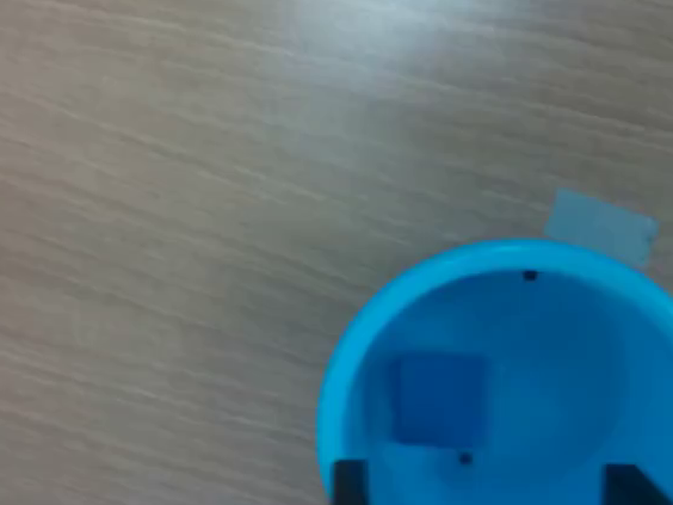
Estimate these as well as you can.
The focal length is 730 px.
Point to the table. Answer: (173,197)
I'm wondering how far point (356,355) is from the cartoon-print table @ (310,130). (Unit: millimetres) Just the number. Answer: Not in the image.
